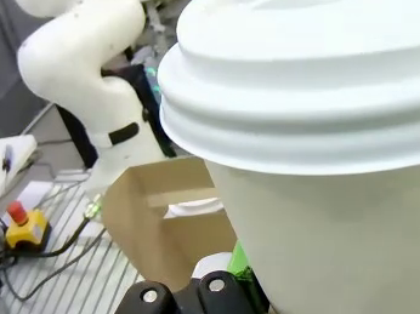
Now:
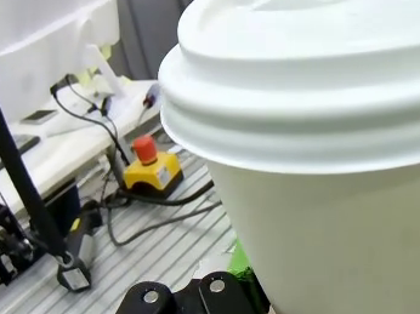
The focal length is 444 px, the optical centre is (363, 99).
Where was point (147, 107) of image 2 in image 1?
[7, 171]
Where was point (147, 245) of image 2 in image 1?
[44, 295]
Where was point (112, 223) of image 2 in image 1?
[10, 282]
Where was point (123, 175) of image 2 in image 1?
[4, 237]
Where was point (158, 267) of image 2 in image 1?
[59, 310]
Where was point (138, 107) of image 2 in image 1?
out of view
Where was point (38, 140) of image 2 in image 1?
out of view
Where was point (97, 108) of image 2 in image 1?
out of view
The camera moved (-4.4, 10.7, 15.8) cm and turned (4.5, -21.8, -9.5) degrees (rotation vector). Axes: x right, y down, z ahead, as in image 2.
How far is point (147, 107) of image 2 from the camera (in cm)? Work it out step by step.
Match in image 1: (7, 171)
Lens distortion: too large to triangulate
Depth ≈ 85.7 cm
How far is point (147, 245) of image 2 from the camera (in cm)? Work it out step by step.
Match in image 1: (44, 295)
Lens distortion: too large to triangulate
Depth ≈ 60.5 cm
